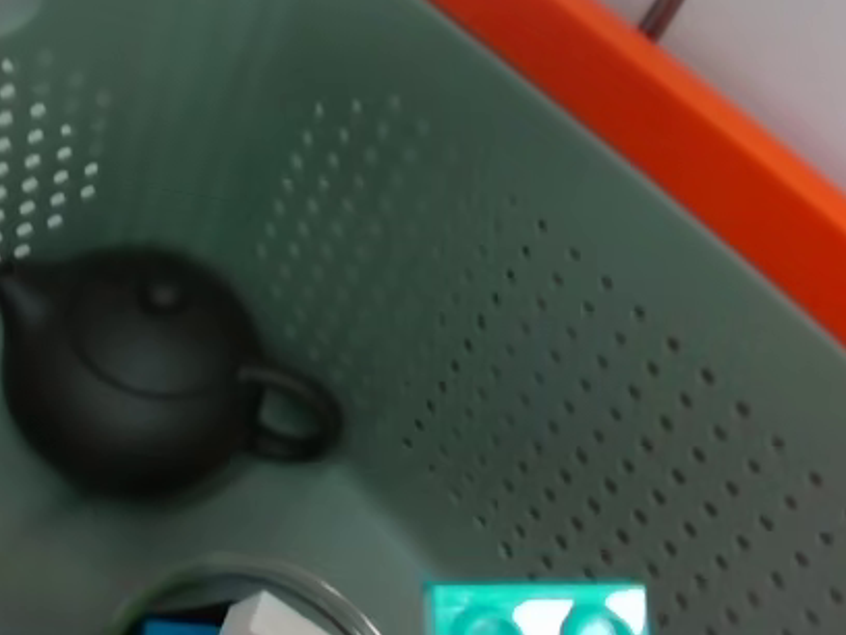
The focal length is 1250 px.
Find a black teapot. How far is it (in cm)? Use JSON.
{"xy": [137, 372], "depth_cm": 36.5}
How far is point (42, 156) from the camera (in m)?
0.376
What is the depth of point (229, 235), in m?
0.409
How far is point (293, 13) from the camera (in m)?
0.349
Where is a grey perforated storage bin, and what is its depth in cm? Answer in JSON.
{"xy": [254, 54], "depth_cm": 36.4}
